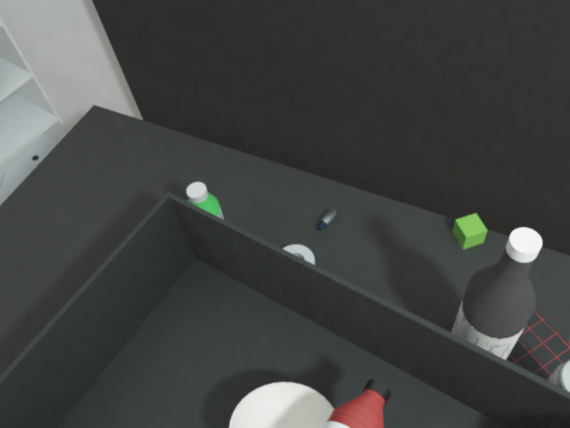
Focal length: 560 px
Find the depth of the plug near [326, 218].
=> 94 cm
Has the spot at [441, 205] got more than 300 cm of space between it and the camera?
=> no
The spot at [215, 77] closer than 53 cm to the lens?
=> no
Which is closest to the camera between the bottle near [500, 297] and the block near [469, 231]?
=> the bottle
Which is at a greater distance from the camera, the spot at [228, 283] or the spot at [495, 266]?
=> the spot at [228, 283]
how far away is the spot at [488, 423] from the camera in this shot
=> 73 cm
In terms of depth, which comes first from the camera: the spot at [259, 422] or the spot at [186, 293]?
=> the spot at [259, 422]
